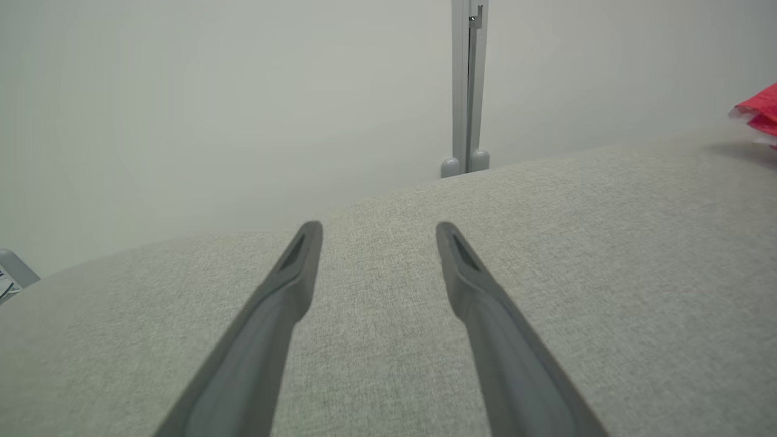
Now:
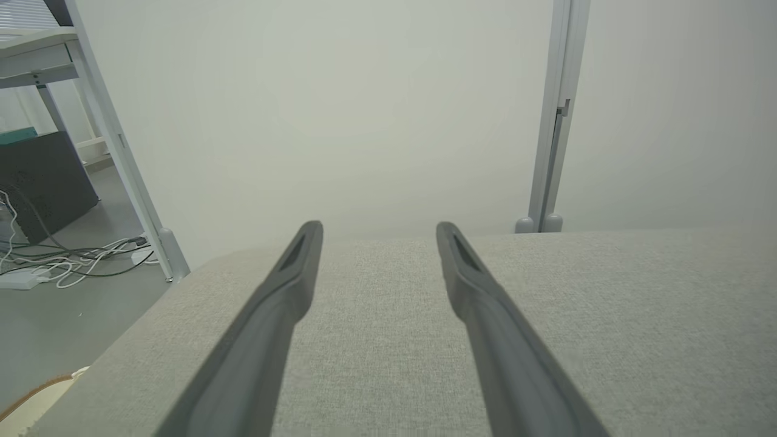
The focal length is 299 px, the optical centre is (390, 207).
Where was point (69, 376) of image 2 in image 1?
out of view
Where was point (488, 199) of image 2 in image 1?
[406, 144]
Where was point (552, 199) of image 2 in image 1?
[476, 135]
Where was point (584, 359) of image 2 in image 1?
hidden
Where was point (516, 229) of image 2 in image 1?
[441, 173]
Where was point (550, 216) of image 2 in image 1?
[475, 153]
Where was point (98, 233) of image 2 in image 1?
out of view
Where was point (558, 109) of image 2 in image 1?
[471, 20]
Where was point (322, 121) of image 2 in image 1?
[164, 66]
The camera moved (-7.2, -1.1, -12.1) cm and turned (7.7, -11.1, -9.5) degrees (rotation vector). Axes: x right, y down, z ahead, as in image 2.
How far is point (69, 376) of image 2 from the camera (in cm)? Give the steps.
In image 1: out of view, so can't triangulate
Depth by eye ≈ 49.6 cm
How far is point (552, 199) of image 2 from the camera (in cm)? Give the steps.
In image 1: (476, 135)
Lens distortion: small
With the camera's turn undone = (476, 135) rotated by (-7.7, 11.1, 9.5) degrees = (549, 193)
Disparity in y = 193 - 199 = -6 px, too small to triangulate
Depth by eye ≈ 70.0 cm
